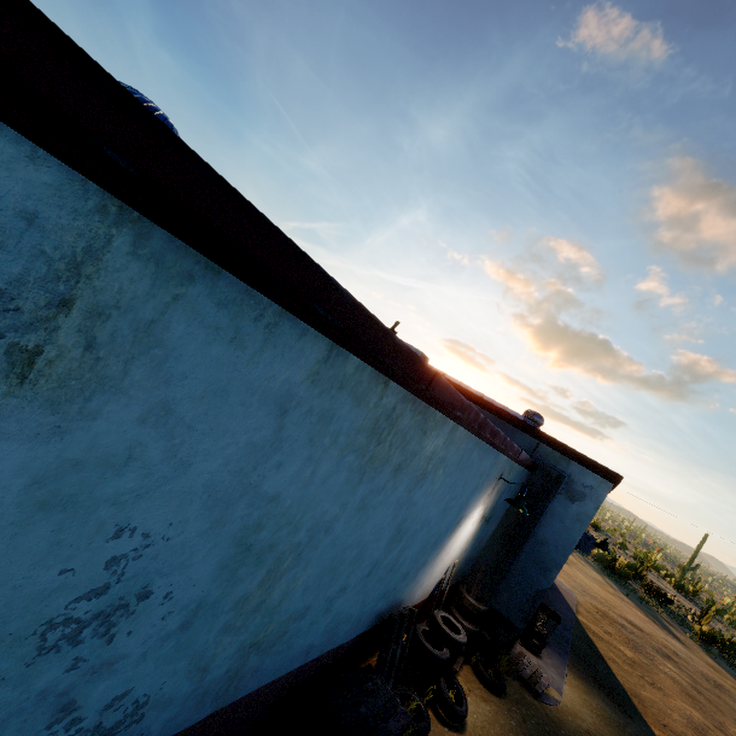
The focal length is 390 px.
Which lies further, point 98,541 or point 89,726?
point 89,726

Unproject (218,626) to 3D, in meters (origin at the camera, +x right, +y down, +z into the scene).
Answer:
(-1.06, 1.83, 2.75)

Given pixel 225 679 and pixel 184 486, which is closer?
pixel 184 486

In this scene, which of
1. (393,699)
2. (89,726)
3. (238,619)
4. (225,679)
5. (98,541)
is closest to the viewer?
(98,541)

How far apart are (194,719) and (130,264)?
368 centimetres

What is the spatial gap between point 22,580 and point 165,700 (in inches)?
72.2

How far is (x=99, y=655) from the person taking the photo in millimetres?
2044

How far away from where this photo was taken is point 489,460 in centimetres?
624

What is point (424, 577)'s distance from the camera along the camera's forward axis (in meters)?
6.65

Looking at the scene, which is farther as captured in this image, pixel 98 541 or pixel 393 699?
pixel 393 699

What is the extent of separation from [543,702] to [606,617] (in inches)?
576

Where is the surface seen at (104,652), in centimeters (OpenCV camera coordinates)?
(-140, 151, 206)

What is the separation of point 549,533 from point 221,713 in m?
8.27

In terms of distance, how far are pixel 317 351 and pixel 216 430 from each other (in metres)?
0.68

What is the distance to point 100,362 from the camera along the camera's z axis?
4.56 feet

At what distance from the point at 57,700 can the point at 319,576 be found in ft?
6.47

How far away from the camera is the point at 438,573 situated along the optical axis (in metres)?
7.38

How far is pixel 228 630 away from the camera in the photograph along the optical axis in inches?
113

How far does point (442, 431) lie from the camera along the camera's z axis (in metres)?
4.17

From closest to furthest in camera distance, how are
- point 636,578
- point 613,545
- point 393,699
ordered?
point 393,699
point 636,578
point 613,545

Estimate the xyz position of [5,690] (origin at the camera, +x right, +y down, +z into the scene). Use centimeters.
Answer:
(-162, 144, 173)

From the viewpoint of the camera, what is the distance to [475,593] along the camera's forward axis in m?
8.37

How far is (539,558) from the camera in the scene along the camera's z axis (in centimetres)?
933
